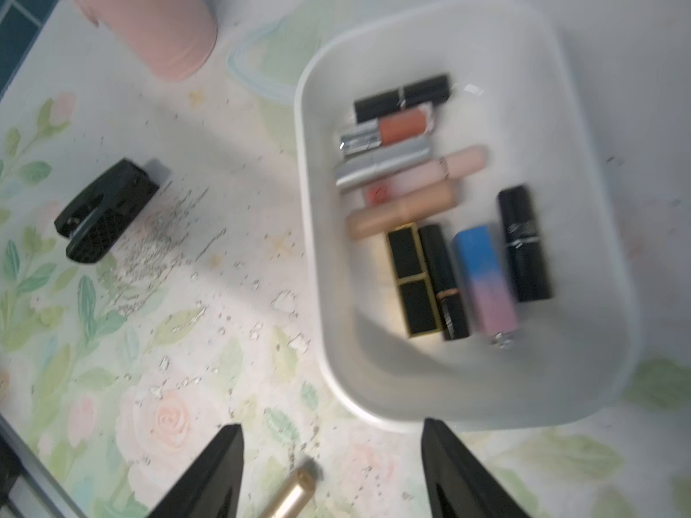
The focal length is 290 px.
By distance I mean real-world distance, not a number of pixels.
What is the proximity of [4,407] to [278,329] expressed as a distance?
0.316 m

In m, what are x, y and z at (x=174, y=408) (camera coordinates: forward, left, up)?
(0.247, 0.154, -0.125)

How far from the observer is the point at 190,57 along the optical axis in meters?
0.302

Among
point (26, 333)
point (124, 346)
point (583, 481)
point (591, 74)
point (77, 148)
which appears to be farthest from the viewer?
point (77, 148)

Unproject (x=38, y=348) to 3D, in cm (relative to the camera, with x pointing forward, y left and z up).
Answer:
(28.3, 32.7, -8.8)

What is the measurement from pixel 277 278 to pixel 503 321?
0.176 meters

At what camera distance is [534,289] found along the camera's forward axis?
0.203 metres

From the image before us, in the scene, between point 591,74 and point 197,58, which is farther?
point 197,58

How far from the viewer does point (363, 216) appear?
23.3 centimetres

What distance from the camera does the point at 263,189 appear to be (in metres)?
0.275

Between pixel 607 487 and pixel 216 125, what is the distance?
41.4 cm

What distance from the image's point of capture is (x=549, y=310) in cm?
21.8

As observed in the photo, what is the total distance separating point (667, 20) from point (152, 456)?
530mm

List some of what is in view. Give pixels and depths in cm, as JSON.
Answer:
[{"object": "pink pen cup", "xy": [167, 36], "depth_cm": 27.6}, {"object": "white storage box", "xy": [301, 134], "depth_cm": 19.8}]

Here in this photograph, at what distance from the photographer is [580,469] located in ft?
0.642

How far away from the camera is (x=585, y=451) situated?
19.7 cm

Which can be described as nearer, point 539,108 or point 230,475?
point 230,475

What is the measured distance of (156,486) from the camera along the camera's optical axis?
0.776 feet
